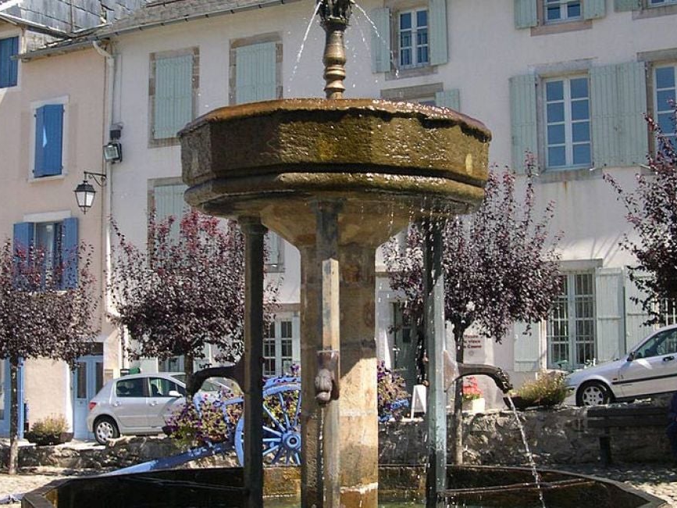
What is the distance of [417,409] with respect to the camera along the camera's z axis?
16.3 m

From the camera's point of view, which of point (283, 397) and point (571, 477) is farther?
point (283, 397)

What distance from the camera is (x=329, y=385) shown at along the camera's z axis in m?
5.08

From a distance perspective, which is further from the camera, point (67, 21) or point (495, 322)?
point (67, 21)

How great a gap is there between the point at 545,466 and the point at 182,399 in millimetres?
6658

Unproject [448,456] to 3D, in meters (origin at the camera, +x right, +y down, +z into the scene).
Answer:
(1.36, 2.49, 13.34)

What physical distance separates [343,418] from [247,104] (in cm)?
183

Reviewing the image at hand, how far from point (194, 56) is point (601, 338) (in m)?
9.59

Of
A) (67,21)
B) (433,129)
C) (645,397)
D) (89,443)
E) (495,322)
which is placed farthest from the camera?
(67,21)

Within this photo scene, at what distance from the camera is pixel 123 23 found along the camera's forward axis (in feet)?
72.9

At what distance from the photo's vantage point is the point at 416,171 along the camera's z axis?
5347 millimetres

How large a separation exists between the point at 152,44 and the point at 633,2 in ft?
31.3

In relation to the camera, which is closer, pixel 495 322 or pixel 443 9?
pixel 495 322

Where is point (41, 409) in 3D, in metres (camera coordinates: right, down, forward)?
(-6.13, 3.20, 22.40)

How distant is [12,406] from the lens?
645 inches

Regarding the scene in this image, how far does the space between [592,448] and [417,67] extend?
26.9 feet

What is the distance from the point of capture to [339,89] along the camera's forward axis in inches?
238

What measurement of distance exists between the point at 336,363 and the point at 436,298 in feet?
3.99

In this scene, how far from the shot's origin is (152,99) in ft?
71.0

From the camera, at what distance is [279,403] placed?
34.7ft

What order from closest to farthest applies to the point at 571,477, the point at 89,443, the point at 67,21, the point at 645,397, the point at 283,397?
the point at 571,477
the point at 283,397
the point at 645,397
the point at 89,443
the point at 67,21

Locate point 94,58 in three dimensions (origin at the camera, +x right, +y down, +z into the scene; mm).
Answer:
(-5052, -4056, 22472)

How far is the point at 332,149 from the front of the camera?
517 cm
